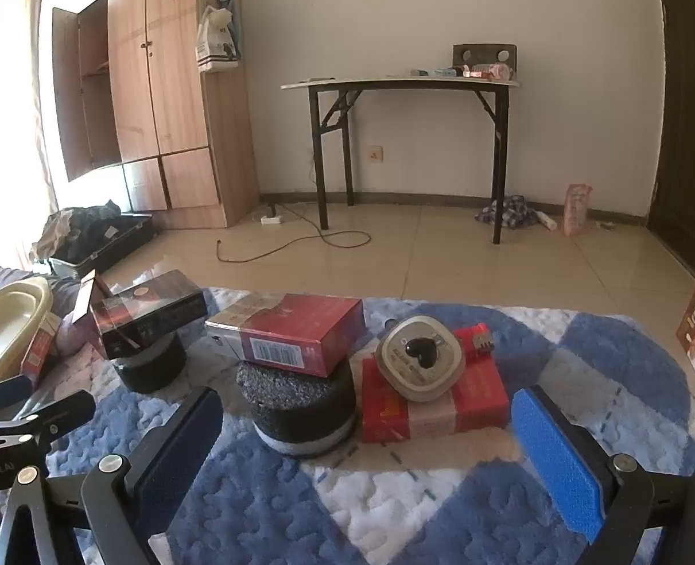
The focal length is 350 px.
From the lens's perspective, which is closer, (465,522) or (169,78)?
(465,522)

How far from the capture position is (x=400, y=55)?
154.8 cm

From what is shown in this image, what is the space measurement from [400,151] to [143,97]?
4.879 feet

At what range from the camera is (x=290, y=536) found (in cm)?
15.5

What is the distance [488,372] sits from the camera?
20.5cm

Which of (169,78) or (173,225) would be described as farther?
(173,225)

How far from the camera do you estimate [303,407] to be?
0.566 ft

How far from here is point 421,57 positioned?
152.4 centimetres

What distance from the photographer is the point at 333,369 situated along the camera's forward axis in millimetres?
193

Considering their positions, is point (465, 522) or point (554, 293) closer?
point (465, 522)

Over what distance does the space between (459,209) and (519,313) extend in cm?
167.8

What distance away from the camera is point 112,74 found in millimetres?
1483

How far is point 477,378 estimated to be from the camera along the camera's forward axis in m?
0.203

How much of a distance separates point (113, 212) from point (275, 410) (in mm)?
2097

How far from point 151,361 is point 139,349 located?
0.021 metres

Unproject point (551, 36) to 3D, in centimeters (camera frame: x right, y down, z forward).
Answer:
(100.7, -125.1, 124.8)

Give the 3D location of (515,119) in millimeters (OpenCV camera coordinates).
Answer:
(851, -842, 1541)
